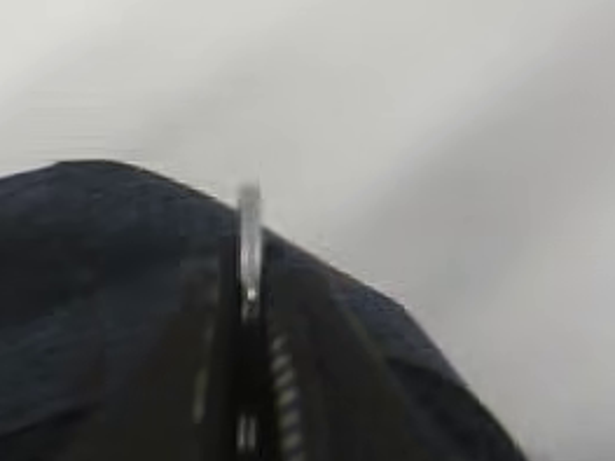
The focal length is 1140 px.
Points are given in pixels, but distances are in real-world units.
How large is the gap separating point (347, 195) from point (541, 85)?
0.278ft

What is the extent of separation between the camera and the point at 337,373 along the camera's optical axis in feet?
0.306

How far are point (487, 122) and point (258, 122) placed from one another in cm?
10.3

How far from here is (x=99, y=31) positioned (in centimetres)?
58.6

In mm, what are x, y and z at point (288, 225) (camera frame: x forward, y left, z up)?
(438, 7, 2)

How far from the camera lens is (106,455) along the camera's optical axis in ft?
0.271

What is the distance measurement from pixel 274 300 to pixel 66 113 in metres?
0.461

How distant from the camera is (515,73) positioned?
1.465ft

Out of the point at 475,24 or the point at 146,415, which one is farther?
the point at 475,24

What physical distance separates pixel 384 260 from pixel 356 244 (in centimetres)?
1.5

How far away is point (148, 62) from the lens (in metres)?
0.550

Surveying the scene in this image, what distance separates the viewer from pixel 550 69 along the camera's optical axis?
1.443ft

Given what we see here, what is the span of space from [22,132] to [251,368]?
469mm

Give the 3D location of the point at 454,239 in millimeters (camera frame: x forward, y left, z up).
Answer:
(403, -51, -3)

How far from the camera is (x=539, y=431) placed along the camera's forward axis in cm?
34.6

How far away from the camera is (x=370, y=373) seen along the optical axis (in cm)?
9.4

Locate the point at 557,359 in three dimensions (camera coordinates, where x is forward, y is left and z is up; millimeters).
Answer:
(357, -75, -38)

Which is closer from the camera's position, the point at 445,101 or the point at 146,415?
the point at 146,415

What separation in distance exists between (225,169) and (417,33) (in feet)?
0.329

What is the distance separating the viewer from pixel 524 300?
37.5 cm
